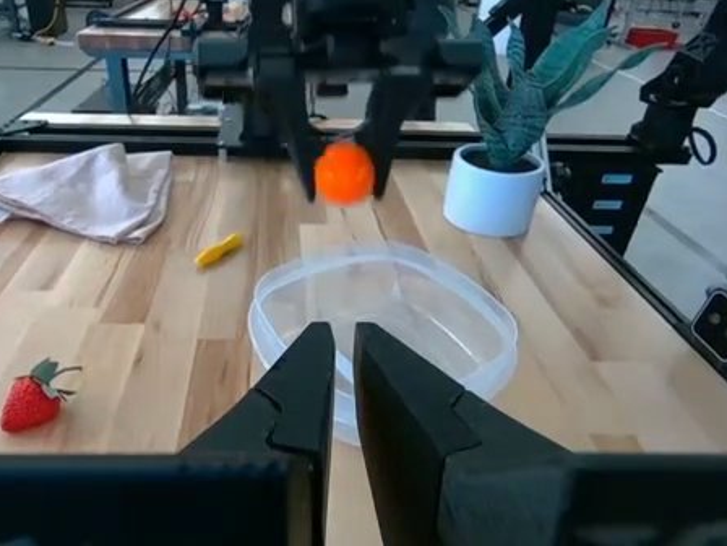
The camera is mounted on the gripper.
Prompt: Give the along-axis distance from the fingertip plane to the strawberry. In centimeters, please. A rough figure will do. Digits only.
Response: 18

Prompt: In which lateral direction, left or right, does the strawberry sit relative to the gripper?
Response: left

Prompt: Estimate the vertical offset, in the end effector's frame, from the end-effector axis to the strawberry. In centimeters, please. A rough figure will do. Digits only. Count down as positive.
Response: 14

